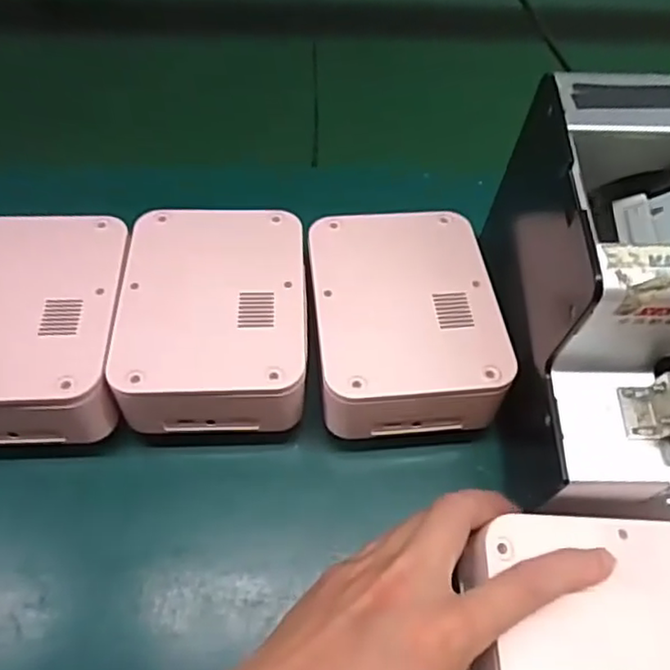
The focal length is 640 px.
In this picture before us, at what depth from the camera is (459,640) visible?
239 millimetres

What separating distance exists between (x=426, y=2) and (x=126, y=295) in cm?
47.5

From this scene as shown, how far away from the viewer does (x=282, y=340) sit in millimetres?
326

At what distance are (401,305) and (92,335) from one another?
0.527ft

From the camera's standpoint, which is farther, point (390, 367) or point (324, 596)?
point (390, 367)

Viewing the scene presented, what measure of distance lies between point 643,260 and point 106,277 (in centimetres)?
26.3

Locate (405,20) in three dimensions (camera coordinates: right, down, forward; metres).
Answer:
(0.069, -0.311, 0.631)

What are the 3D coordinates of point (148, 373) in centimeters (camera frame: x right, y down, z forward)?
(-9.1, 1.9, 31.2)

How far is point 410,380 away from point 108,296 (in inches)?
6.51

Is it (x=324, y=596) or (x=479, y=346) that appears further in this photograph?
(x=479, y=346)

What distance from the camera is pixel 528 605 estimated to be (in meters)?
0.251

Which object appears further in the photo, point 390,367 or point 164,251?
point 164,251

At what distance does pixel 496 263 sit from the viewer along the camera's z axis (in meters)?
0.362

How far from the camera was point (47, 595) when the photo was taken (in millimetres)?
316

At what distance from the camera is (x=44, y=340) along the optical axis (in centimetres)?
31.6

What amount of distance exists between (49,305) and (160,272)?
59 mm

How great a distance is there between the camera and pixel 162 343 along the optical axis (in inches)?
12.71

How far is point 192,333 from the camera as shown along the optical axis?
0.328m

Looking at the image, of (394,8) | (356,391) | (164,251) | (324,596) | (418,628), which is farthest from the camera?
(394,8)

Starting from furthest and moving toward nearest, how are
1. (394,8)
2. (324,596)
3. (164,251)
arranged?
1. (394,8)
2. (164,251)
3. (324,596)

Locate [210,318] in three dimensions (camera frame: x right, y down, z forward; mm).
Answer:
(-65, -9, 333)

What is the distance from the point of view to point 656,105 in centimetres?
29.2

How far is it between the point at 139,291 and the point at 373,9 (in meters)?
0.441
